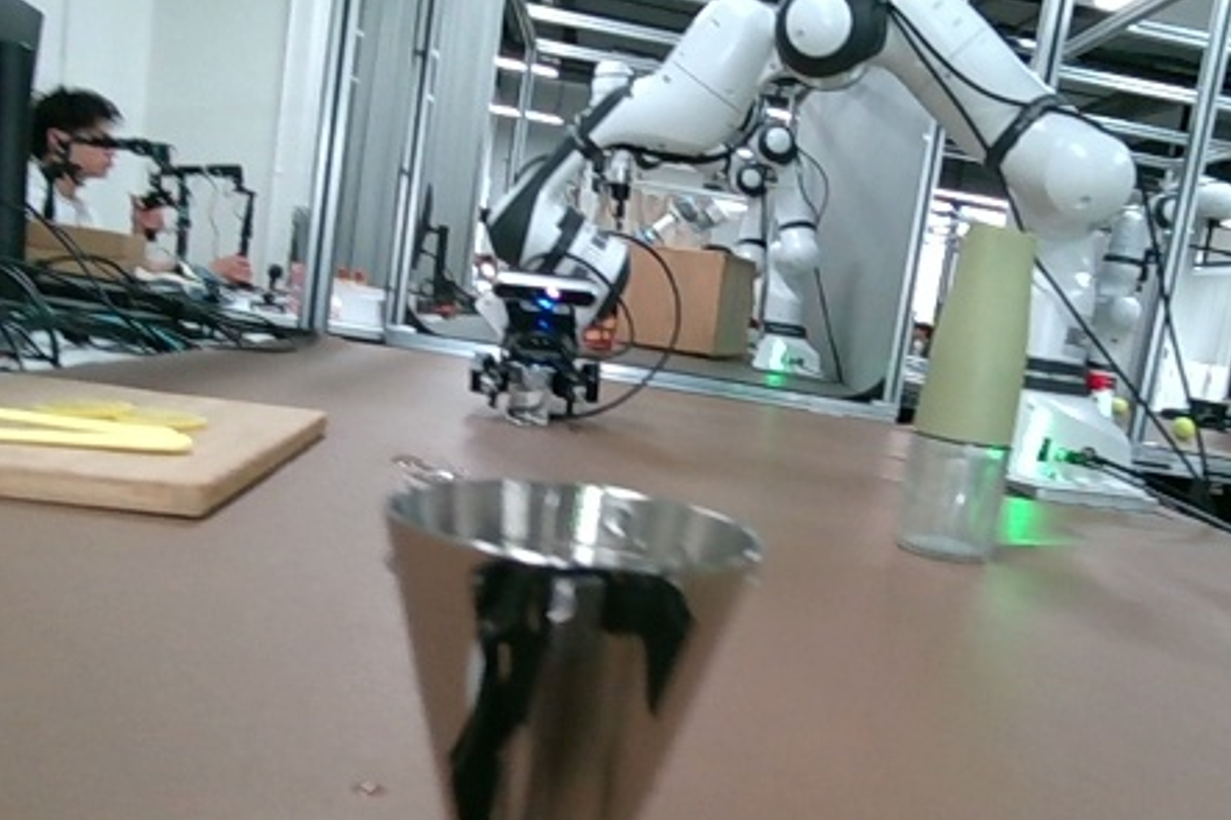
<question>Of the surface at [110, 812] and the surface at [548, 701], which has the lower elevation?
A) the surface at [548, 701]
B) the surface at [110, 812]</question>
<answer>B)</answer>
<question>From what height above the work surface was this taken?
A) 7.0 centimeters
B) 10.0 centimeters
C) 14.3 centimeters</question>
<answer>C)</answer>
